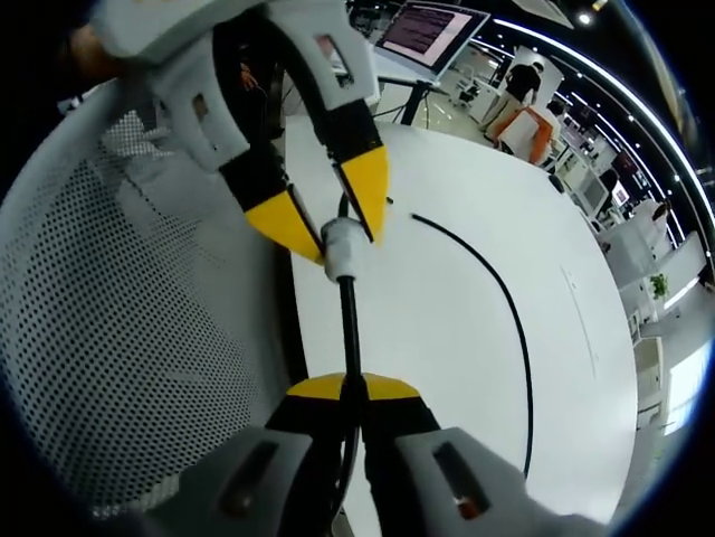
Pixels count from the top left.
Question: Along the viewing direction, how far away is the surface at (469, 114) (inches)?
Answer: It's 134.3 inches away.

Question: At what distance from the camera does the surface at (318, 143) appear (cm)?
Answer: It's about 38.8 centimetres away.

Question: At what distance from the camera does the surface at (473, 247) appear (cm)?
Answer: 34.2 centimetres.

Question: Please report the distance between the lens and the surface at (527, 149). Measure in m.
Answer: Looks like 1.878 metres.

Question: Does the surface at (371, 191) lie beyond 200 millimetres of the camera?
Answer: No.

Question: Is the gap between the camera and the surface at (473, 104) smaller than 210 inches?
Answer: Yes.

